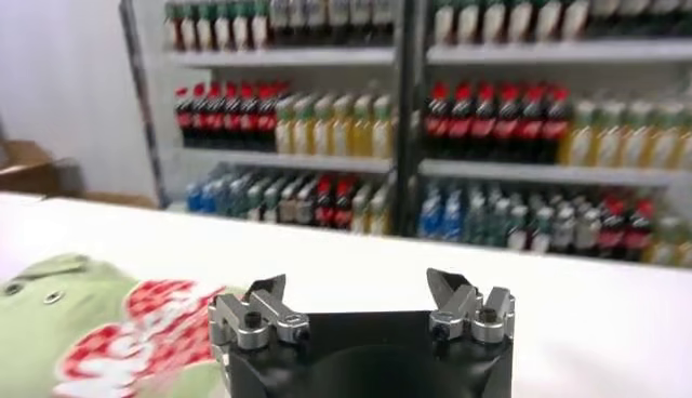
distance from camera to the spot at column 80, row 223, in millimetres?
615 millimetres.
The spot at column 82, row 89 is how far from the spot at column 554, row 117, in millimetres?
2591 millimetres.
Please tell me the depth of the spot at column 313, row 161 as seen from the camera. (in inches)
51 inches.
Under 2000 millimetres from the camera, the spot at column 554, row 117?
Yes.
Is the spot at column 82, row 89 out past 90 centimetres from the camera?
Yes.
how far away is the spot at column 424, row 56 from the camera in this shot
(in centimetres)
107 centimetres.
